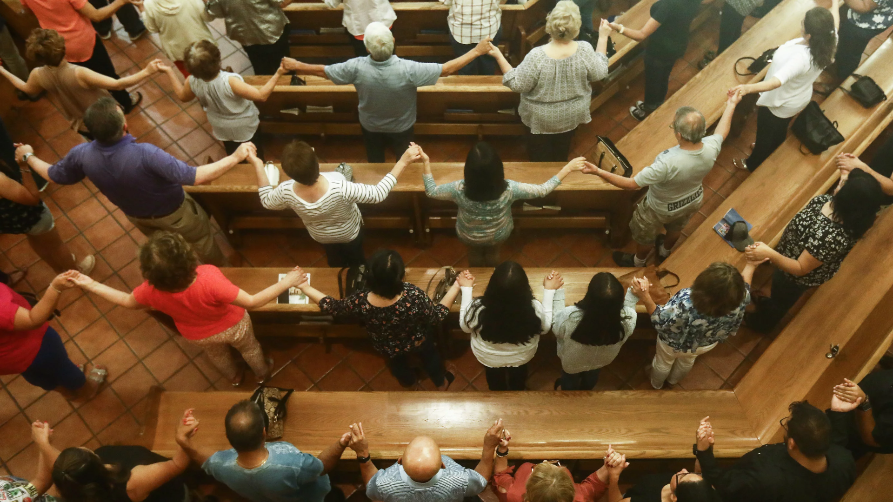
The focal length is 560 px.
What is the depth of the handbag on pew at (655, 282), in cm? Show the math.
Edges: (619, 276), (668, 300)
Actual span: about 32.7 cm
Span in pixels = sqrt((668 - 619)^2 + (300 - 276)^2) = 55 px
Distance from the camera = focal length * actual span / span in pixels = 560 * 32.7 / 55 = 332.9 cm
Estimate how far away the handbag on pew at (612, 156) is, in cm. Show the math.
Edges: (596, 136), (631, 176)
Actual span: about 36.6 cm
Span in pixels = sqrt((631 - 596)^2 + (176 - 136)^2) = 53 px
Distance from the camera = focal length * actual span / span in pixels = 560 * 36.6 / 53 = 386.7 cm
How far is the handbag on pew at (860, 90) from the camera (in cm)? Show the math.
Edges: (852, 73), (885, 99)
Actual span: about 30.8 cm
Span in pixels = sqrt((885 - 852)^2 + (99 - 73)^2) = 42 px
Distance from the camera = focal length * actual span / span in pixels = 560 * 30.8 / 42 = 410.7 cm
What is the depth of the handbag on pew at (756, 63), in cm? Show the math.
Edges: (734, 71), (777, 48)
Actual span: about 38.2 cm
Span in pixels = sqrt((777 - 734)^2 + (71 - 48)^2) = 49 px
Distance from the camera = focal length * actual span / span in pixels = 560 * 38.2 / 49 = 436.6 cm
